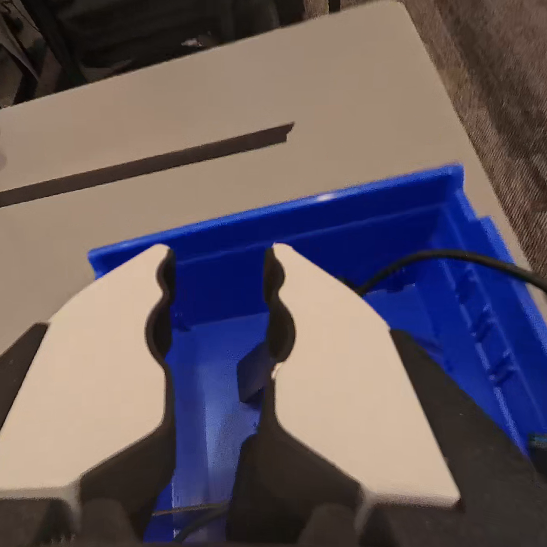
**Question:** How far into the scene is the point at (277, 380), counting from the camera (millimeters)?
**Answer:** 81 mm from the camera.

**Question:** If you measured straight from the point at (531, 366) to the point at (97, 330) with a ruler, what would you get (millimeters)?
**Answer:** approx 183 mm

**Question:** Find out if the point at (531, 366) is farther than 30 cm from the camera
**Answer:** No

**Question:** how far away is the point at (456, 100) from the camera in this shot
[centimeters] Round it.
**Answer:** Maybe 143 cm.

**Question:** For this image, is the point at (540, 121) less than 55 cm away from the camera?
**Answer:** No

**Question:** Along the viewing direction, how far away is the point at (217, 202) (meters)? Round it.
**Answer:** 0.39 m.

